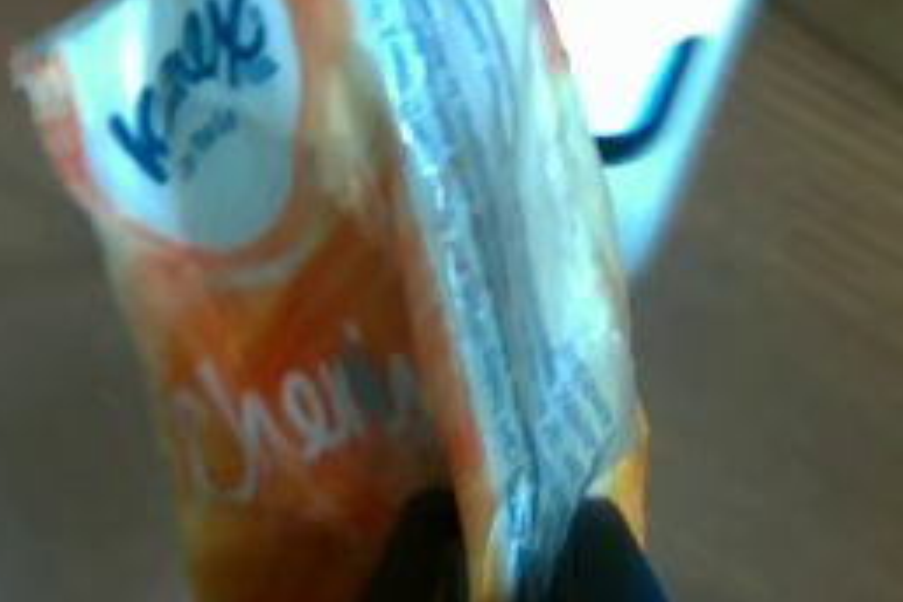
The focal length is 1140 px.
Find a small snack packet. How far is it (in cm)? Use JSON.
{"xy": [309, 120], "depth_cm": 8.9}
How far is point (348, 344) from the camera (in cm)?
9.2
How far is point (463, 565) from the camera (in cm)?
8.2
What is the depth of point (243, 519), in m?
0.10
